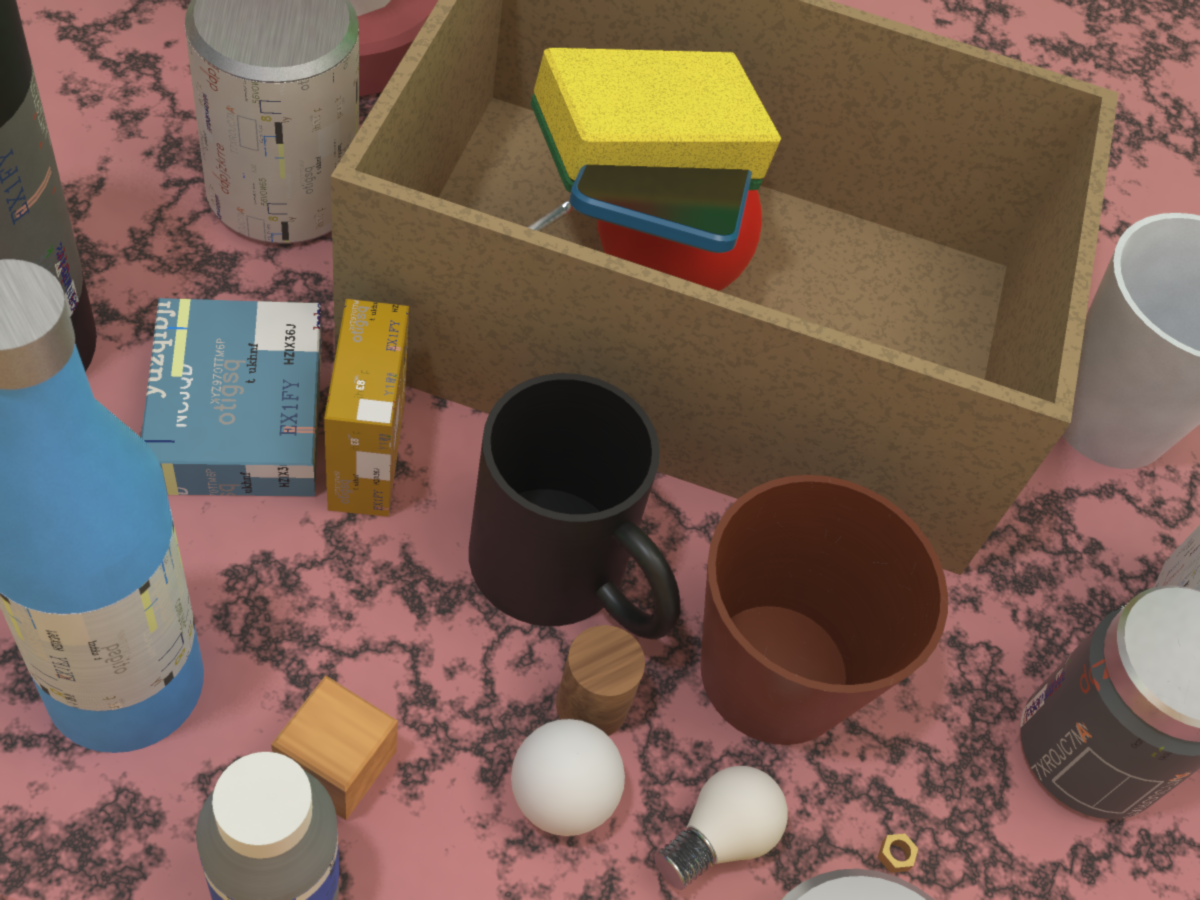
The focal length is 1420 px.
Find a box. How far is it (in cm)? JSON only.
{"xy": [235, 396], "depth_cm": 60.6}
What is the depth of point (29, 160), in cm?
52.5
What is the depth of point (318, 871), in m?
0.46
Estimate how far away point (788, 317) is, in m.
0.55
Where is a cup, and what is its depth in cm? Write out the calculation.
Position in the image: (1135, 357)
Edge pixels: (1123, 468), (1174, 213)
Apparent size = sqrt((1174 - 1123)**2 + (468 - 213)**2) = 260 px
Actual size ~ 12.1 cm
Distance = focal length * actual size / apparent size = 1420 * 12.1 / 260 = 66.1 cm
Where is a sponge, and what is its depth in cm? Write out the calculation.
Position in the image: (651, 111)
Edge pixels: (537, 120), (769, 117)
Apparent size = sqrt((769 - 537)**2 + (120 - 117)**2) = 232 px
Actual size ~ 10.1 cm
Distance = focal length * actual size / apparent size = 1420 * 10.1 / 232 = 61.8 cm
